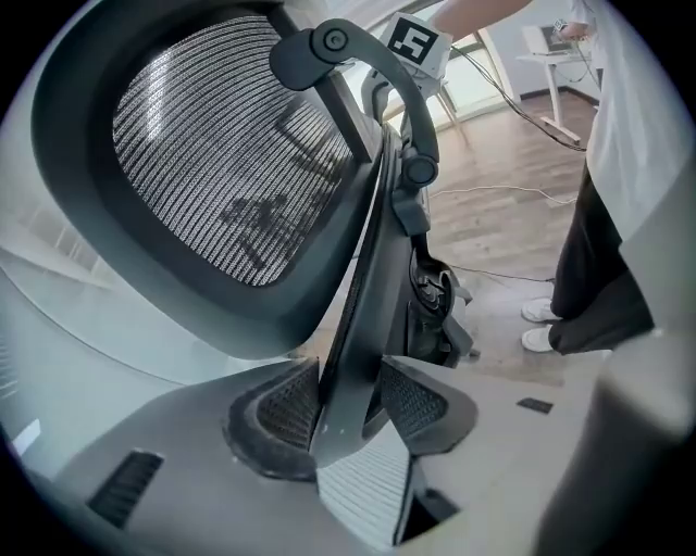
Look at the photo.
1. What distance separates the spot at (274, 318) from the camera?
[A] 24 mm [B] 205 mm [C] 100 mm [D] 49 mm
[C] 100 mm
2. Tell me if the spot at (330, 402) is farther away than the spot at (446, 200).
[A] Yes [B] No
[B] No
3. How far back from the lens is the spot at (482, 348)?
[A] 2966 mm [B] 743 mm [C] 1484 mm
[B] 743 mm
4. For this photo, is the spot at (445, 378) or the spot at (335, 371) closer to the camera?
[A] the spot at (445, 378) [B] the spot at (335, 371)
[A] the spot at (445, 378)
5. What is the true 3D distance from the spot at (330, 402) to the spot at (446, 200)?
[A] 1737 mm [B] 811 mm [C] 3718 mm
[A] 1737 mm
6. Is the spot at (352, 351) more than 300 mm from where the picture was taken?
[A] Yes [B] No
[B] No
7. Judging from the image, how far is the spot at (335, 371) from the spot at (482, 348)?
[A] 1066 mm [B] 2167 mm
[A] 1066 mm
